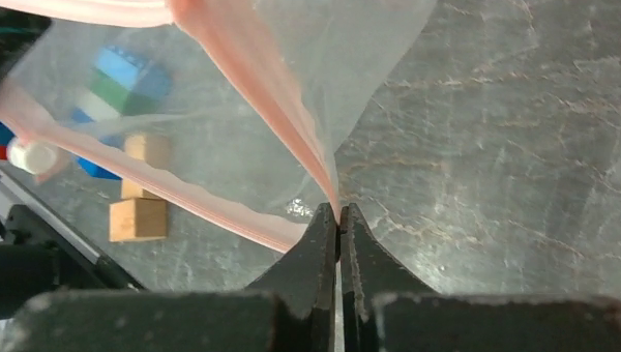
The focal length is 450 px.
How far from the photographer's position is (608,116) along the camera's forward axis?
205 mm

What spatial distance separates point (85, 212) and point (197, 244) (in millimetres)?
147

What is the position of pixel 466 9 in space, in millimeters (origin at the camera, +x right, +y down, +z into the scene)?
(91, -96, 250)

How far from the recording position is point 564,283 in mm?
209

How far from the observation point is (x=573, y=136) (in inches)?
8.37

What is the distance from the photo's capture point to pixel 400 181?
0.261 meters

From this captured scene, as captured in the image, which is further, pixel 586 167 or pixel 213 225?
pixel 213 225

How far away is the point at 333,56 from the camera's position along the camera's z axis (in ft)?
0.912

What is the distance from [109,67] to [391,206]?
29.7cm

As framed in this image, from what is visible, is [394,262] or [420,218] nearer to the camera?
[394,262]

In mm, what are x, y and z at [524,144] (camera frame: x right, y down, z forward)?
(112, -16, 225)

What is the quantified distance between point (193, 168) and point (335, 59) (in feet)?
0.486

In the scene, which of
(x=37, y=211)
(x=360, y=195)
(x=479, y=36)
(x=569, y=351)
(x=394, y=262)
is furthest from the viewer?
(x=37, y=211)

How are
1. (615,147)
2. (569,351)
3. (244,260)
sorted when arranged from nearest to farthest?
(569,351), (615,147), (244,260)

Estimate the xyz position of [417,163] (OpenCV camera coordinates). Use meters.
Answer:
(0.063, -0.008, 0.256)

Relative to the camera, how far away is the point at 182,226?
1.166ft

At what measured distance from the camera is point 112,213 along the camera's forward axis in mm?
355

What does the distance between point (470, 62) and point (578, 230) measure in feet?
0.347

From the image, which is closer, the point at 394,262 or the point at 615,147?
the point at 394,262

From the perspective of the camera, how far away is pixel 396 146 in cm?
26.5

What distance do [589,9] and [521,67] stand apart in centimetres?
4.3

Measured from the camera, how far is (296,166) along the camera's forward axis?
0.999 ft

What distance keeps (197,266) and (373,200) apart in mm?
151
